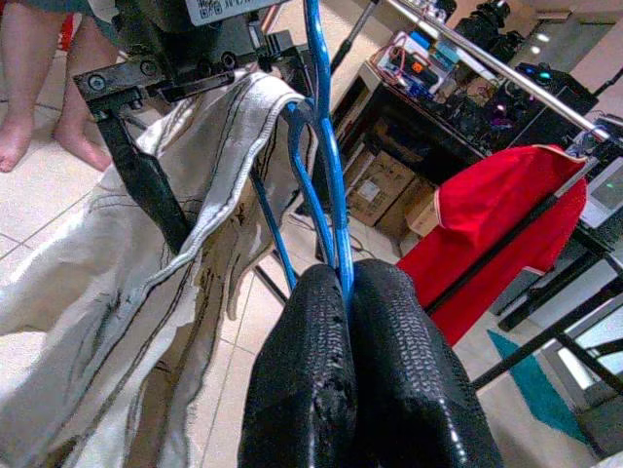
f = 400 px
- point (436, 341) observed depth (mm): 65
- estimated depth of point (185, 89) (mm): 163
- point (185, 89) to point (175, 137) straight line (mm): 35
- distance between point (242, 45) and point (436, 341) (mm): 140
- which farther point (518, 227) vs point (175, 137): point (518, 227)
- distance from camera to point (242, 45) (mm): 157
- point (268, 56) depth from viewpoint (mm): 178
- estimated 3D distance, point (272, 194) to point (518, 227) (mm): 866
